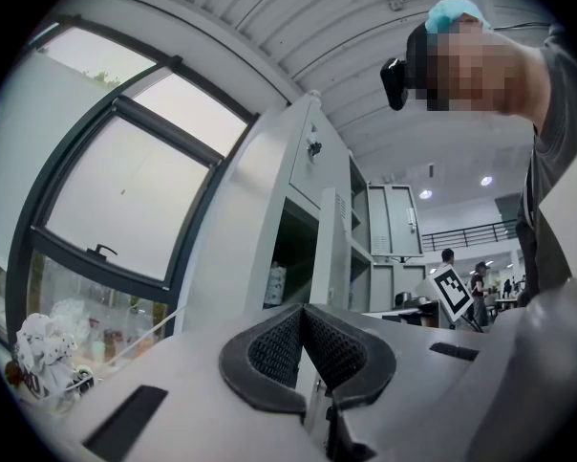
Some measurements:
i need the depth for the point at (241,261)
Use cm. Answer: ~21.6 cm
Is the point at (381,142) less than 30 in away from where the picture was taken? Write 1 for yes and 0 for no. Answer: 0
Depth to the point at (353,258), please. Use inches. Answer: ~25.8 in
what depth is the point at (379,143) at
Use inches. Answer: ~55.2 in
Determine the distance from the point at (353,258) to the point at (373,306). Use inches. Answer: ~9.4 in
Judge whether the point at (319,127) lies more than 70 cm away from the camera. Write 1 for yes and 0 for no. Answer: 0
